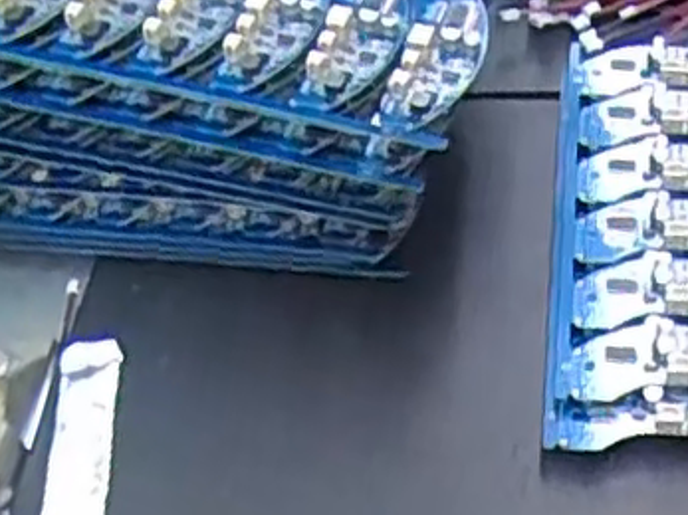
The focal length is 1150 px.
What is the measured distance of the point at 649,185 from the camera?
39.1 cm

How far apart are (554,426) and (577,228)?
0.243ft

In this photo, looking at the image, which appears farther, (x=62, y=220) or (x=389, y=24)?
(x=62, y=220)

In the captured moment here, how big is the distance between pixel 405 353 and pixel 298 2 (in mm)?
120

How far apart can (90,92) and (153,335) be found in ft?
0.284

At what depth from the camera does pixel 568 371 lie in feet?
1.160

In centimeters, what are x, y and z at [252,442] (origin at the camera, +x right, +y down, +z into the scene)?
(-2.8, 5.9, 37.9)

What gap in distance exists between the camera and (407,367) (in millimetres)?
386

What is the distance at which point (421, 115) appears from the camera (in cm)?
33.1

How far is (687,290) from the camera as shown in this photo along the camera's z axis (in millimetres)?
363

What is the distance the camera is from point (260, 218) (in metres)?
0.400

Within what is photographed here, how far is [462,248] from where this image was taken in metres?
0.411

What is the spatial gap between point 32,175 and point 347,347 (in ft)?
0.408

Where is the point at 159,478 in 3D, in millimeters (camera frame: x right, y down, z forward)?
(-56, 68, 373)

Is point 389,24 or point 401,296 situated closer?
point 389,24

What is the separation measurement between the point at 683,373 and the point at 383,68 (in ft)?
0.429

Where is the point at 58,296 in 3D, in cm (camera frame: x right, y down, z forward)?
(-9.9, 1.3, 42.4)

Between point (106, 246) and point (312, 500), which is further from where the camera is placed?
point (106, 246)

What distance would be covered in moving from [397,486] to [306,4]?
152 millimetres

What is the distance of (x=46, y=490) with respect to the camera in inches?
14.83

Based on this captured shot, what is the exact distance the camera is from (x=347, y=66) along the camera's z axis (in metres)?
0.344
